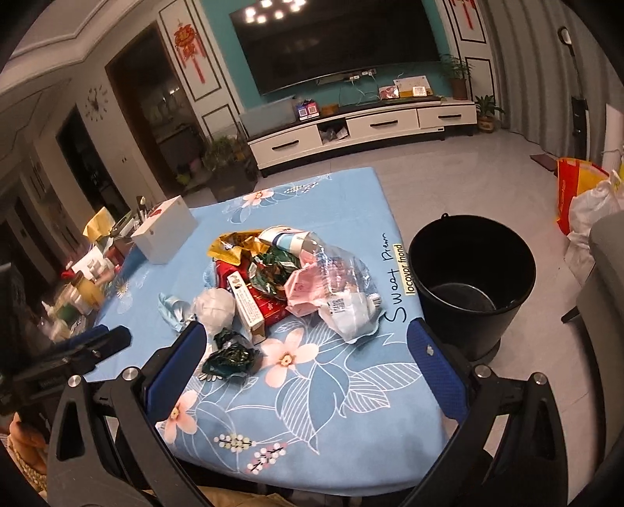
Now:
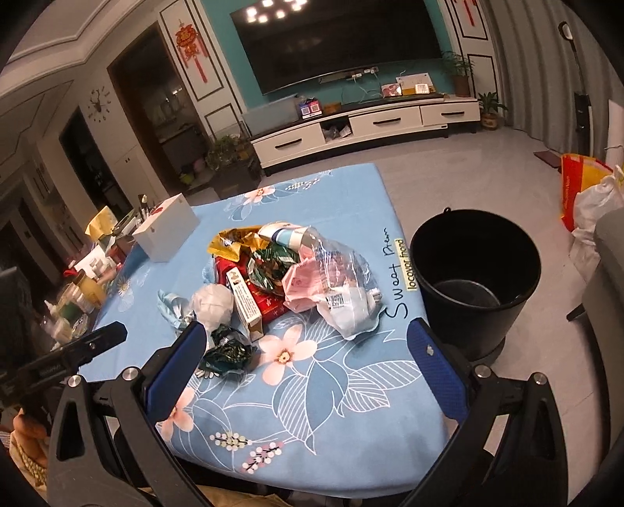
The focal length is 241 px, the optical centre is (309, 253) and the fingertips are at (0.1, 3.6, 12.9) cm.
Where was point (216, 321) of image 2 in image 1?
[218, 325]
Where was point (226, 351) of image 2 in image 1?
[230, 354]
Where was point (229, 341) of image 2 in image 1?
[233, 345]
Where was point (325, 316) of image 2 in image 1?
[327, 320]
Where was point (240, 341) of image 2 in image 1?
[243, 345]
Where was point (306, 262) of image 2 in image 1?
[308, 267]
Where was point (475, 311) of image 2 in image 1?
[471, 315]
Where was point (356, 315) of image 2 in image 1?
[357, 319]
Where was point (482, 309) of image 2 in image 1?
[478, 313]
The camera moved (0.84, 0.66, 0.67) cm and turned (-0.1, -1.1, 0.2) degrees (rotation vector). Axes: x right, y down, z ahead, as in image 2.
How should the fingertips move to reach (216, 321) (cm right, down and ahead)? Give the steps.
Match in image 1: (218, 325)
Lens distortion: small
Without the rotation = (218, 325) rotated by (0.1, 1.1, -0.2) degrees = (224, 324)
Disparity in x = 224 - 216 = 8 px, too small to triangulate
Estimated depth ≈ 31.8 cm
Right of the camera ≈ -13.3 cm
Down from the camera ≈ 9.8 cm
From the fingertips = (right, down, depth) - fingertips = (-13.3, 9.8, 31.8) - (0.1, 3.6, 12.9) = (-13.4, 6.2, 18.9) cm
Between the fingers? no
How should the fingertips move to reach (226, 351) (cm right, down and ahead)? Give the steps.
Match in image 1: (230, 354)
Lens distortion: too large to triangulate
Estimated depth ≈ 27.8 cm
Right of the camera ≈ -10.5 cm
Down from the camera ≈ 12.5 cm
From the fingertips = (right, down, depth) - fingertips = (-10.5, 12.5, 27.8) - (0.1, 3.6, 12.9) = (-10.6, 8.9, 14.9) cm
Between the fingers? no
